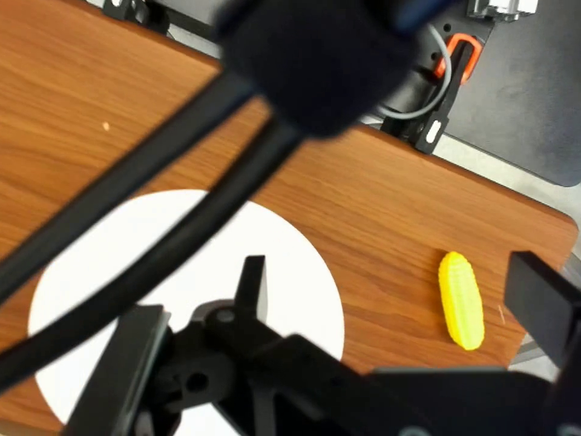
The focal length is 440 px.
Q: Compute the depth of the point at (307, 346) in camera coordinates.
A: 9.4 cm
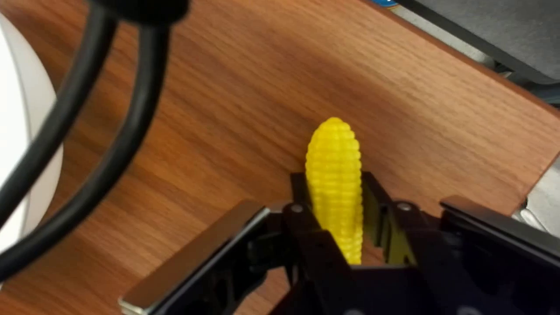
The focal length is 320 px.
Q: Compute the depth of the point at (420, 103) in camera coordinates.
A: 18.1 cm
